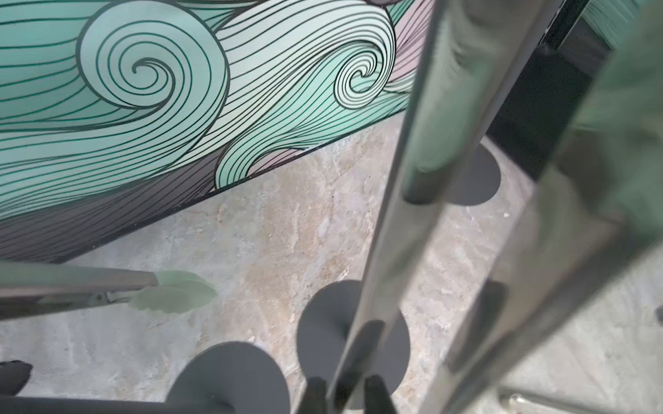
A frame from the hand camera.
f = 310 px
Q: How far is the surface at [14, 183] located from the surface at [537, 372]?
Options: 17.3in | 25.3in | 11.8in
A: 25.3in
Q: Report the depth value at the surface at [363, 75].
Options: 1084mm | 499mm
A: 499mm
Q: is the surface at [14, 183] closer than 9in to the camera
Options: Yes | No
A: No
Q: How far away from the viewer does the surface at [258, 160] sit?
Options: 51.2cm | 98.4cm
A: 51.2cm
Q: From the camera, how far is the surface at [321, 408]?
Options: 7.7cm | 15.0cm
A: 7.7cm
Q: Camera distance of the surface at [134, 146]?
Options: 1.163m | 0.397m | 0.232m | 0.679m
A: 0.397m
